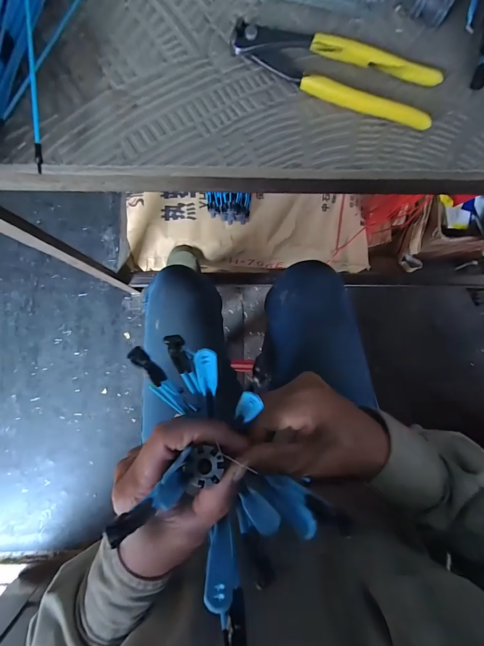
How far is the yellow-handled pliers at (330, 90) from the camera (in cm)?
25.7
